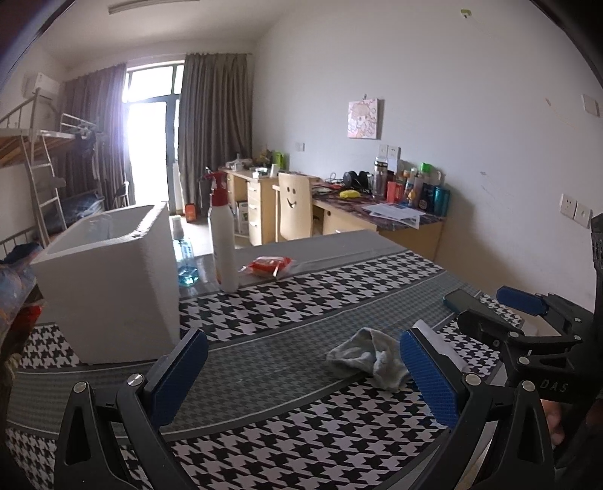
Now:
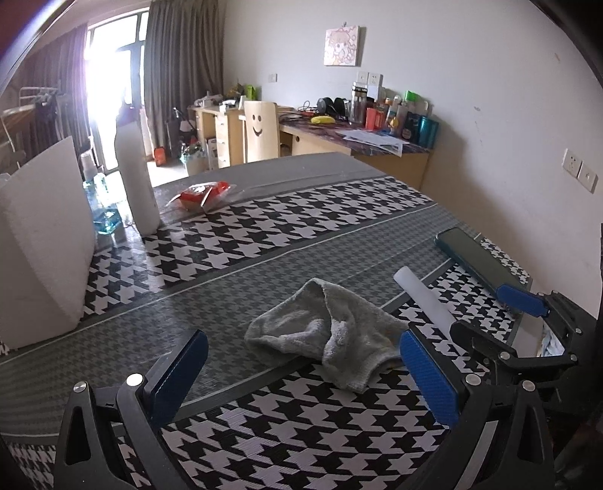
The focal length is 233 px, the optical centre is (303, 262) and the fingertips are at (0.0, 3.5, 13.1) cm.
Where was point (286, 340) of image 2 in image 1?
[352, 360]
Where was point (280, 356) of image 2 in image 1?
[349, 370]
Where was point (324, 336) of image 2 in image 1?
[373, 360]
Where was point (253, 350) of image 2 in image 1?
[332, 368]
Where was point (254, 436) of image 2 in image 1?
[333, 419]
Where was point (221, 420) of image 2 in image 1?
[310, 411]
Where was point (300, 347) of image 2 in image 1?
[361, 364]
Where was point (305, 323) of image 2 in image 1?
[360, 353]
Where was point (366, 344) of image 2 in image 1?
[397, 364]
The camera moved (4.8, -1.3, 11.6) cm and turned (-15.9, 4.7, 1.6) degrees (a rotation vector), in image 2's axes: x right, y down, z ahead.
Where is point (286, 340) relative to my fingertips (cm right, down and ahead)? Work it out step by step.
Match in image 1: (352, 360)
Lens distortion: too large to triangulate
Estimated depth ≈ 14.6 cm
Right of the camera ≈ -1.1 cm
Down from the camera ≈ 5.1 cm
From the fingertips = (right, down, depth) - fingertips = (-1.1, 5.1, 14.6) - (0.0, 3.5, 13.1) = (-1.1, 1.6, 1.5) cm
Between the fingers? no
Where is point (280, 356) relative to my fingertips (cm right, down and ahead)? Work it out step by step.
Match in image 1: (349, 370)
Lens distortion: too large to triangulate
Estimated depth ≈ 15.1 cm
Right of the camera ≈ -1.5 cm
Down from the camera ≈ 6.4 cm
From the fingertips = (right, down, depth) - fingertips = (-1.5, 6.4, 15.1) - (0.0, 3.5, 13.1) = (-1.5, 2.9, 2.0) cm
Between the fingers? no
